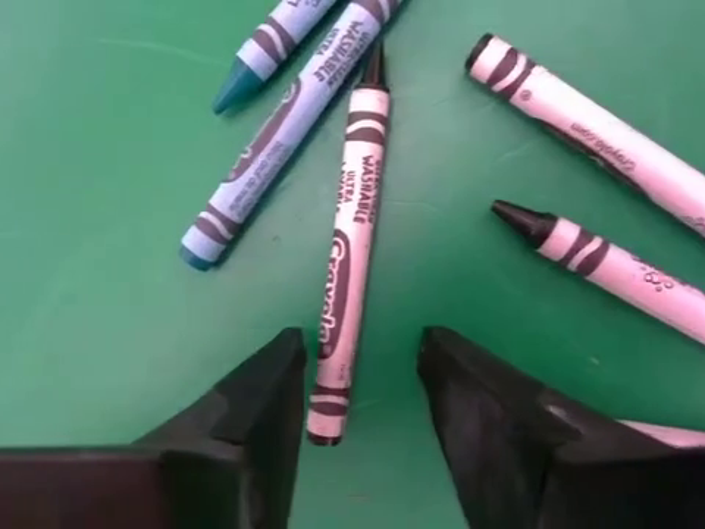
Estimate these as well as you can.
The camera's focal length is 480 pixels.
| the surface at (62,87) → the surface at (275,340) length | 79 mm. |
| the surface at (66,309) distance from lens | 113 mm. |
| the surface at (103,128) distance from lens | 107 mm. |
